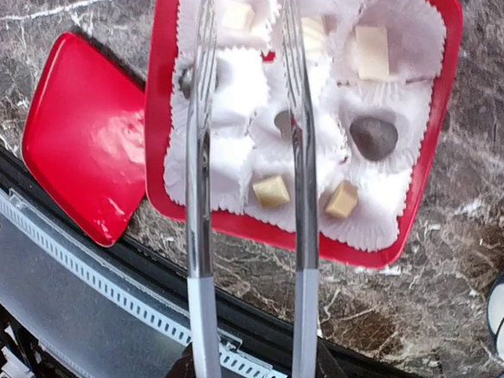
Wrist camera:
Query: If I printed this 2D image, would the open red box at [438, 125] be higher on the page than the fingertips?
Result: Yes.
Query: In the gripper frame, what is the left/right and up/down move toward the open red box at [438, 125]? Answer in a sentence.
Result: In the gripper's own frame, pointing the fingers straight at the open red box at [438, 125] calls for a shift of 0.104 meters to the right and 0.066 meters up.
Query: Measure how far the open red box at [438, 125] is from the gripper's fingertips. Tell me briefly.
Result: Approximately 0.150 meters.
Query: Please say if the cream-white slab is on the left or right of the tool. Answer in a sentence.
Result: That's right.
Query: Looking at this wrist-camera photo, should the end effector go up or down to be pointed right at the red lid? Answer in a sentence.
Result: The answer is up.
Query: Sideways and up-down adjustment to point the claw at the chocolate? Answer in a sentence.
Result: Move 0.081 meters to the right and 0.048 meters up.
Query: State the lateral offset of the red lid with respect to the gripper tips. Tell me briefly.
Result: 0.181 meters to the left, roughly.
